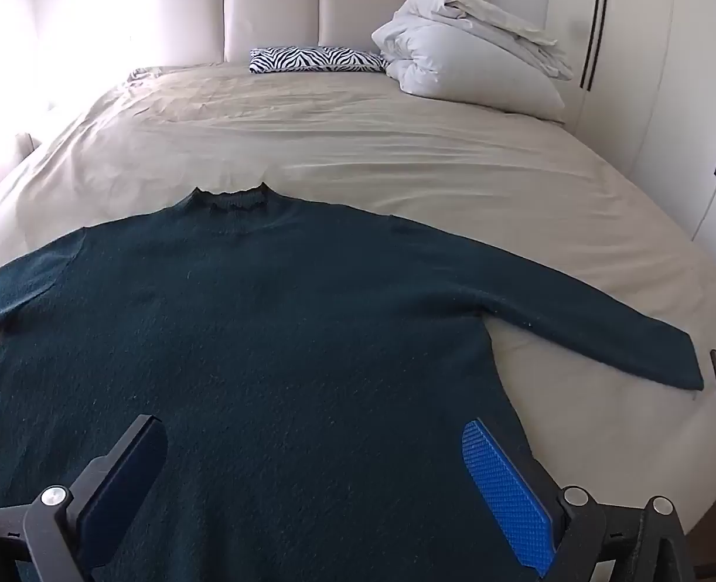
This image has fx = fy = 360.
(1) If you measured from the camera, would the surface at x=239, y=258 or the surface at x=74, y=142 be closer?
Solution: The surface at x=239, y=258.
(2) Work out how far the surface at x=212, y=59 is from the camera's viewpoint. Answer in millimetres. No need to be exact. Say it as you would aloud.
Solution: One thousand four hundred thirty-six millimetres.
(3) Could you work out the distance between the surface at x=373, y=252 and the surface at x=212, y=59 in millimetres? No need to be exact. Say it as you would aloud.
Solution: One thousand six hundred seventy-four millimetres.
(4) I'm trying to tell which is farther from the camera, the surface at x=34, y=240 or the surface at x=78, y=122.
Solution: The surface at x=78, y=122.
(5) Estimate how far from the lens the surface at x=373, y=252 is. Answer in millimetres. No need to be exact. Say it as you would aloud.
Solution: Four hundred nine millimetres.
(6) What's the depth of the surface at x=343, y=238 in this frame in millimetres? No need to be exact. Say it as you would aloud.
Solution: Four hundred twenty-two millimetres.
